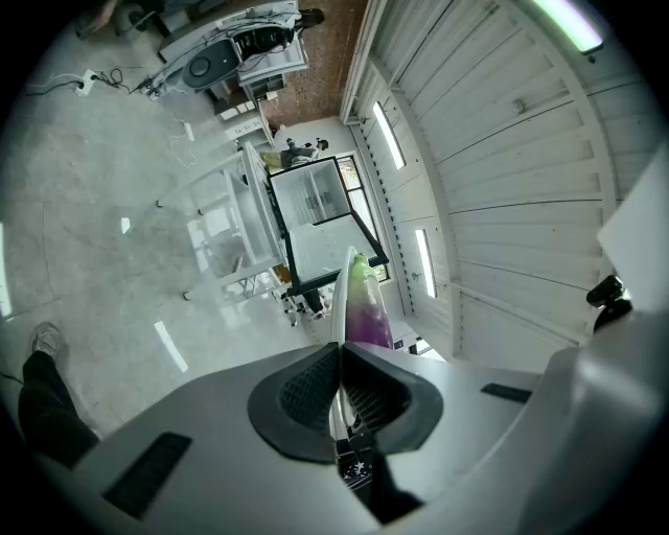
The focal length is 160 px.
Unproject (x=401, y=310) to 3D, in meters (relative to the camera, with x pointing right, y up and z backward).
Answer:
(1.868, -1.257, -4.236)

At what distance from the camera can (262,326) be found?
6.018 ft

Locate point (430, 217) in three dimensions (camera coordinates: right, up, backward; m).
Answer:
(1.610, 0.847, -2.424)

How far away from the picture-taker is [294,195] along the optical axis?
1117 millimetres

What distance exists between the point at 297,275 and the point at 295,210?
63.7 centimetres

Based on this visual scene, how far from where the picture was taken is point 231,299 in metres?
1.404

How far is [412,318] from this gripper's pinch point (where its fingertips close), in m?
4.790

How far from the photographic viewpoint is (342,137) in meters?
3.405

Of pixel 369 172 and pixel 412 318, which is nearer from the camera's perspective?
pixel 369 172

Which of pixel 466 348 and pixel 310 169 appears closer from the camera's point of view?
pixel 310 169

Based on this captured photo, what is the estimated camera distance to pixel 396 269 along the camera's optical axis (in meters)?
4.041

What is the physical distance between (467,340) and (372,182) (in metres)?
4.012

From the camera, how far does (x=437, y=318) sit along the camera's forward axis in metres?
3.092

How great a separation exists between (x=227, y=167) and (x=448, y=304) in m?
3.371

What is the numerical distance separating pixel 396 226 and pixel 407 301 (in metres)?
2.112

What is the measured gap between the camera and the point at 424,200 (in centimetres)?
238.1

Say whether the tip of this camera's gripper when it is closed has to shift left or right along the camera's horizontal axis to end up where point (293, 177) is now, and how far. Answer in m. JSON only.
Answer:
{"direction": "left", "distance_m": 0.302}

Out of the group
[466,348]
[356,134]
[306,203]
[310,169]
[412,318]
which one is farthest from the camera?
[412,318]

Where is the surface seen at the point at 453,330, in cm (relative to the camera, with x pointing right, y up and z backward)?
(215.6, -118.3, -241.8)

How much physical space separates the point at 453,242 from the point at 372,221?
7.503 ft

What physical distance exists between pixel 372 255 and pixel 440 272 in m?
2.579

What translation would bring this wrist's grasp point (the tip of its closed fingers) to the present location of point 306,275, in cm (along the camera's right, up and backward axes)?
(-14.5, 1.5, -61.0)

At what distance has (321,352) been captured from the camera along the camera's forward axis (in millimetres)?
91

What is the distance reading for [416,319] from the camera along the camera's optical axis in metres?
4.044

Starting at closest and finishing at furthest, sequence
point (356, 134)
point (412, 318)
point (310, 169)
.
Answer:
point (310, 169), point (356, 134), point (412, 318)

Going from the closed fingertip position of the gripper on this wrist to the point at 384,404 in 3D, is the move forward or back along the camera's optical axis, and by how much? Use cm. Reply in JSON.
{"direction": "back", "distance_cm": 4.6}

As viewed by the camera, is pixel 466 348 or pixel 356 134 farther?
pixel 356 134
